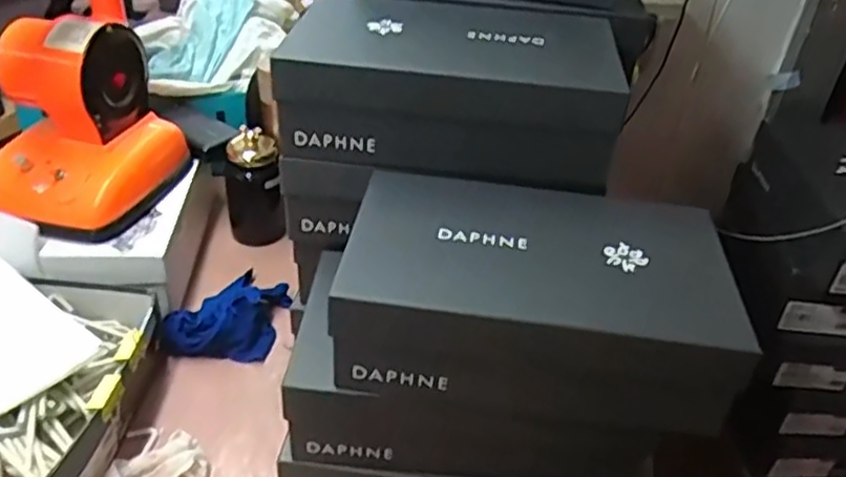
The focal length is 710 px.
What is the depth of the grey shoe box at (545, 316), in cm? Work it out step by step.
Opposite edges: (327, 300), (761, 352)
True size ≈ 35.7 cm
Size in pixels = √((761 - 327)² + (352 - 300)²) = 437 px
Distance = focal length × true size / size in pixels = 710 × 35.7 / 437 = 58.0 cm
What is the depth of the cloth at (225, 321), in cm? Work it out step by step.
Opposite edges: (159, 331), (276, 331)
True size ≈ 14.2 cm
Size in pixels = 276 - 159 = 117 px
Distance = focal length × true size / size in pixels = 710 × 14.2 / 117 = 86.2 cm
